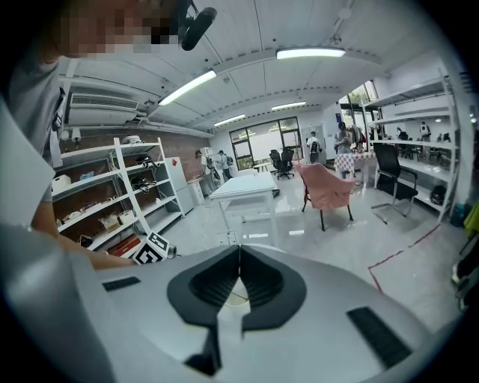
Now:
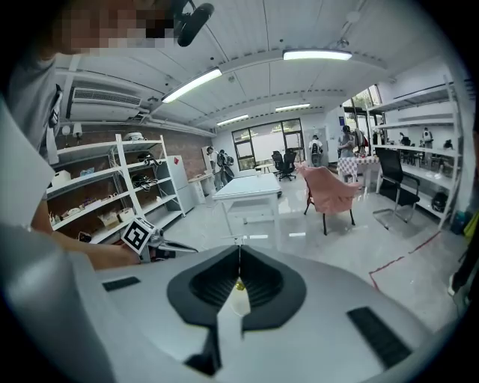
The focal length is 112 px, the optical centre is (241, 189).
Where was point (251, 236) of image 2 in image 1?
[251, 235]
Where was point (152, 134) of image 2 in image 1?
[149, 136]
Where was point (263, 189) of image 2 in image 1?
[259, 187]
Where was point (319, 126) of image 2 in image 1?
[316, 123]
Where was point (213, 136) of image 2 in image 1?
[211, 137]
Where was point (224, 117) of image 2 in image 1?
[221, 118]
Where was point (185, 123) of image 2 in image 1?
[182, 124]
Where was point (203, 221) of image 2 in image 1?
[203, 221]
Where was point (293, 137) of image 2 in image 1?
[291, 135]
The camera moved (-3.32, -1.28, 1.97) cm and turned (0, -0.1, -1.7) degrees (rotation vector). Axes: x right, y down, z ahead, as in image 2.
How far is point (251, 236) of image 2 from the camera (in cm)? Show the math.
In image 1: (251, 235)
Lens distortion: small
Corrected for the turn = (251, 235) rotated by (0, 0.1, 1.7) degrees = (250, 235)
Parallax in x = 250 - 251 = -1 px, too small to triangulate
Depth by eye ≈ 151.3 cm
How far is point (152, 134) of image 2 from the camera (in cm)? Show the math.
In image 1: (149, 136)
Lens distortion: too large to triangulate
Depth by eye ≈ 233.0 cm
